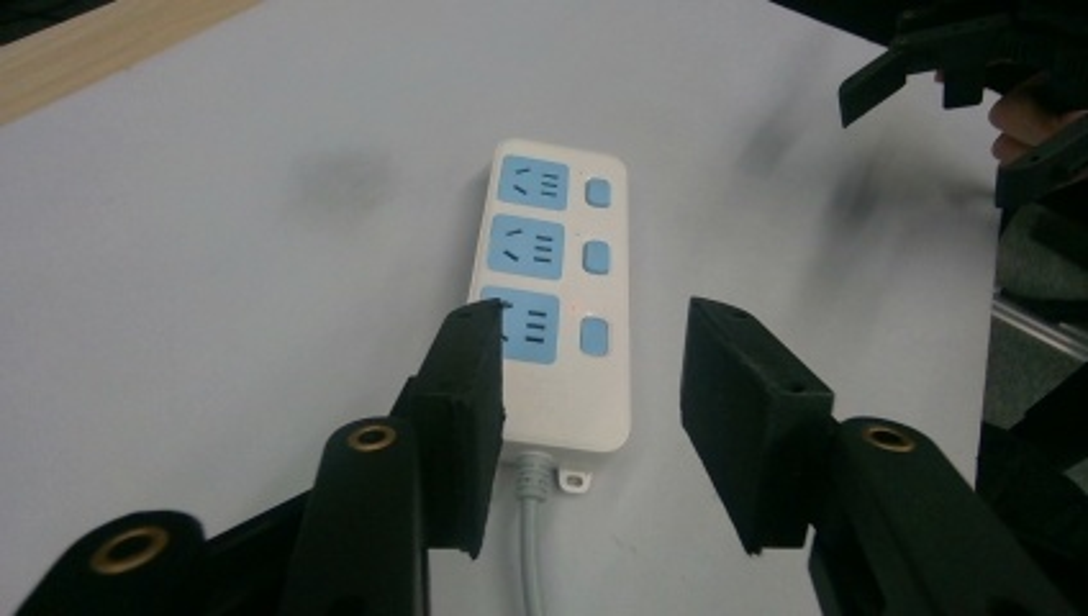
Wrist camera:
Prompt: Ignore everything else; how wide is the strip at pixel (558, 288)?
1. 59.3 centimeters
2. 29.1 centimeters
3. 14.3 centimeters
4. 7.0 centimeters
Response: 4

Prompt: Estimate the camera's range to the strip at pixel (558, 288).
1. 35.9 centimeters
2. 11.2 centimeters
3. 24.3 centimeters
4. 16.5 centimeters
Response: 3

